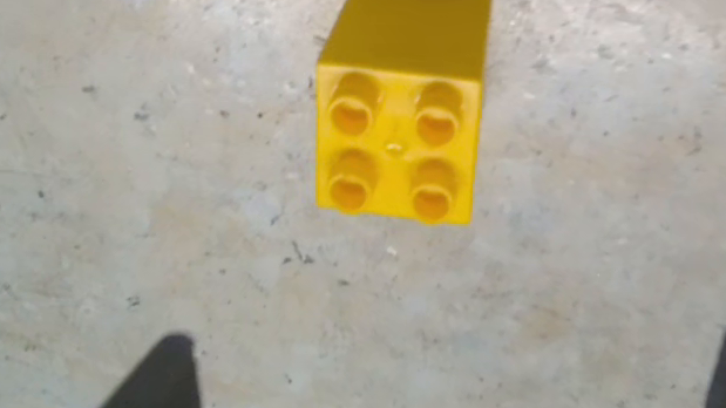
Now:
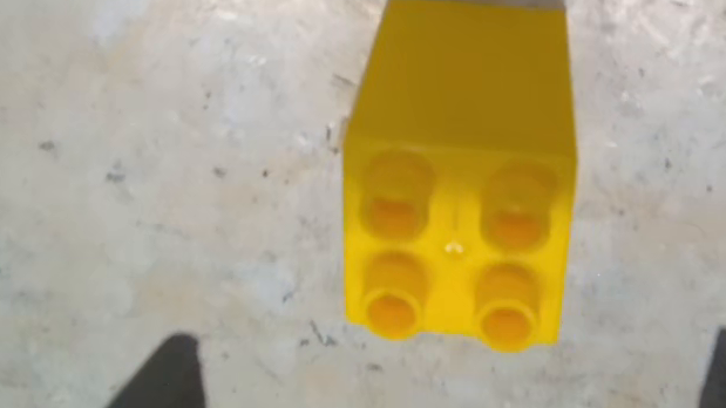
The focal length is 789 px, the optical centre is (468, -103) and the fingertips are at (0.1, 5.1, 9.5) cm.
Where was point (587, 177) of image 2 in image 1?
[509, 120]
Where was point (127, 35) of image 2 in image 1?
[156, 1]
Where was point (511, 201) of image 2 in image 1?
[435, 107]
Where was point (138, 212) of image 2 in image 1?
[158, 146]
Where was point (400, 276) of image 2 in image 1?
[356, 166]
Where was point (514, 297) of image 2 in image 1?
[437, 182]
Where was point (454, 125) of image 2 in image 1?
[396, 56]
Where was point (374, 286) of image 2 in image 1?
[336, 173]
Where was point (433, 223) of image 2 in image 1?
[379, 124]
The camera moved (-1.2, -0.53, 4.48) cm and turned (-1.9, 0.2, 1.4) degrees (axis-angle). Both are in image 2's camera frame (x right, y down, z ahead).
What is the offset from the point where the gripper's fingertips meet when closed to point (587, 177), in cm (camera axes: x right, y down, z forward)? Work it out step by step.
Same point in image 1: (509, 120)
Lens distortion: small
With the camera's turn undone = (509, 120) rotated by (1.9, -0.2, -1.4) degrees = (511, 91)
Disparity in y = 91 - 177 = -86 px
Pixels from centre = 91 - (-103) = 194 px
Depth = (focal length × move down - pixels from centre × move ahead) / disparity = (789 × (-0.53) - 194 × 4.48) / (-86) = (-418.17 - 869.12) / (-86) = -1287.29 / (-86) = 15.0 cm
Right of the camera ≈ 2.2 cm
Down from the camera ≈ 4.9 cm
Offset = (right, down, depth) - fingertips = (2.2, 4.9, 15.0) - (0.1, 5.1, 9.5) = (2.1, -0.2, 5.5) cm
Between the fingers? no
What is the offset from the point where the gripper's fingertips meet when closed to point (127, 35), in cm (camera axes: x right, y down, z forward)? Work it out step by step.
Same point in image 1: (156, 1)
Lens distortion: small
With the camera's turn undone = (156, 1) rotated by (1.9, -0.2, -1.4) degrees = (156, -18)
Disparity in y = -18 - 35 = -53 px
Pixels from centre = -18 - (-103) = 85 px
Depth = (focal length × move down - pixels from centre × move ahead) / disparity = (789 × (-0.53) - 85 × 4.48) / (-53) = (-418.17 - 380.8) / (-53) = -798.97 / (-53) = 15.1 cm
Right of the camera = (x - centre x) × depth / focal length = (127 - 468) × 15.1 / 789 = -6.5 cm
Down from the camera = (y - centre y) × depth / focal length = (35 - (-103)) × 15.1 / 789 = 2.6 cm
Offset = (right, down, depth) - fingertips = (-6.5, 2.6, 15.1) - (0.1, 5.1, 9.5) = (-6.6, -2.5, 5.6) cm
Between the fingers? no
